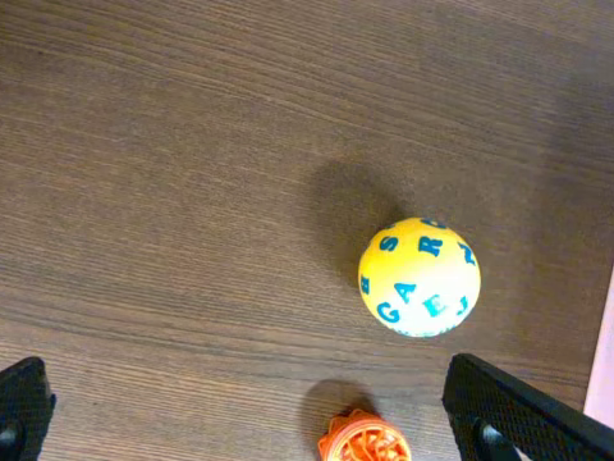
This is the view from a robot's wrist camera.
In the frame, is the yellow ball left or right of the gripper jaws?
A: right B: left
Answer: A: right
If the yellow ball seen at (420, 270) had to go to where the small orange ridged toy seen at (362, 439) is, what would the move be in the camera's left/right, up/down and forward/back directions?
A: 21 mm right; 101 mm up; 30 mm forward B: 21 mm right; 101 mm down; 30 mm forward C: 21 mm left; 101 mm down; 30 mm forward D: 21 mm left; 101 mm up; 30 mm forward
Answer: C: 21 mm left; 101 mm down; 30 mm forward
